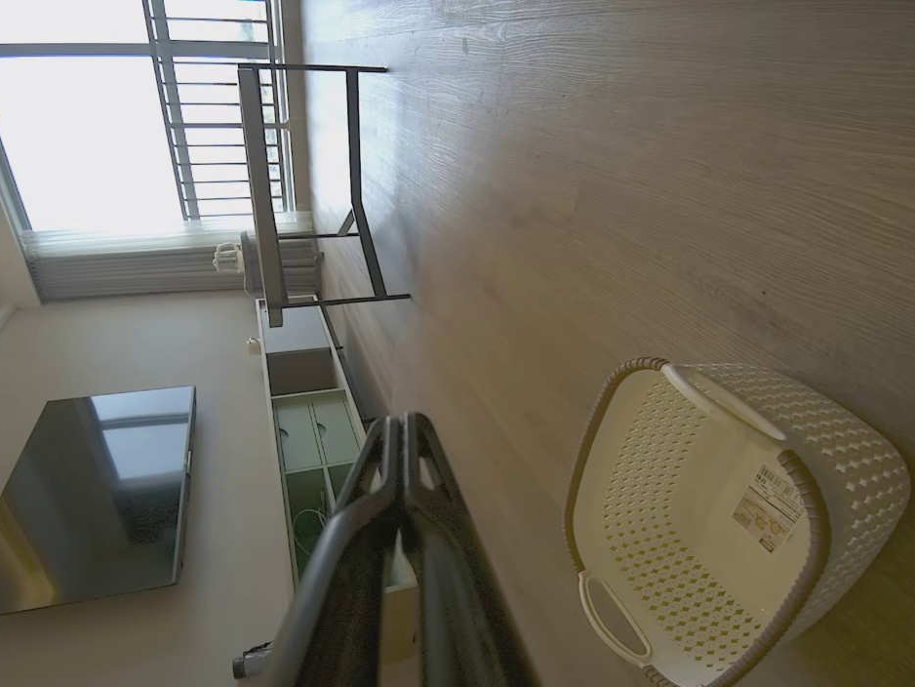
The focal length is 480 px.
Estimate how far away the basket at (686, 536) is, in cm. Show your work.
Physical span ≈ 32.2 cm
Opposite edges: (605, 641), (805, 386)
Apparent span = sqrt((805 - 605)^2 + (641 - 386)^2) = 324 px
Distance = focal length * physical span / apparent span = 480 * 32.2 / 324 = 47.7 cm
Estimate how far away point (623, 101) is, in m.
0.635
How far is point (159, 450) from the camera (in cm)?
203.6
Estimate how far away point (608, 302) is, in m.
0.707
